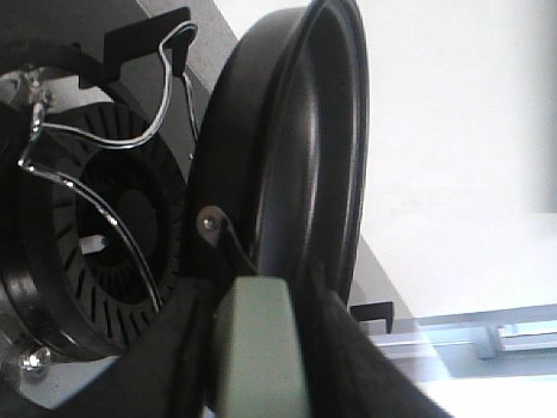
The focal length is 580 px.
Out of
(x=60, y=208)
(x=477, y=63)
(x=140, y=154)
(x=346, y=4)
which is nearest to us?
(x=60, y=208)

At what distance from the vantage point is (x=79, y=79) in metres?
0.281

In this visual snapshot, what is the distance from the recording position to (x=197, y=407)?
0.307 feet

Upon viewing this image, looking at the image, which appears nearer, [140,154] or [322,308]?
[322,308]

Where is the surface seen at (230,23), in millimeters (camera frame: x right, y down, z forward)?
(-42, -163, 511)

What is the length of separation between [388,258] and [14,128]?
88.2cm

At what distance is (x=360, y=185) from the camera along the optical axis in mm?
305

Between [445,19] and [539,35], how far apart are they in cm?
8.8

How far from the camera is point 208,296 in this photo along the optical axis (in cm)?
11.6

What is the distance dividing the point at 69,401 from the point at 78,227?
0.167 m

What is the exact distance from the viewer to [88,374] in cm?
25.3

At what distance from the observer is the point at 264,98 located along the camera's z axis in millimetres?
167

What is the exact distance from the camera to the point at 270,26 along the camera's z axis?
188 millimetres

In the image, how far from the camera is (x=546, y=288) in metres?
1.112

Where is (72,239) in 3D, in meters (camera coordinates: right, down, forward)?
(-0.079, 0.012, 0.223)

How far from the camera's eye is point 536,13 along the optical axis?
49.8 centimetres

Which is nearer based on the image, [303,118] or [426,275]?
[303,118]

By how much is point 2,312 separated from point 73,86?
11.4cm

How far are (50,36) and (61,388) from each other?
170 millimetres

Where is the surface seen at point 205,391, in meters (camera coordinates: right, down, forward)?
(-0.012, 0.031, 0.101)

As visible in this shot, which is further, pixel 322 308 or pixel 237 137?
pixel 237 137

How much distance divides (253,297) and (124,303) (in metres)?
0.156

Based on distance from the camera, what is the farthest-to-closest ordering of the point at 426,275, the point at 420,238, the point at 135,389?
1. the point at 426,275
2. the point at 420,238
3. the point at 135,389
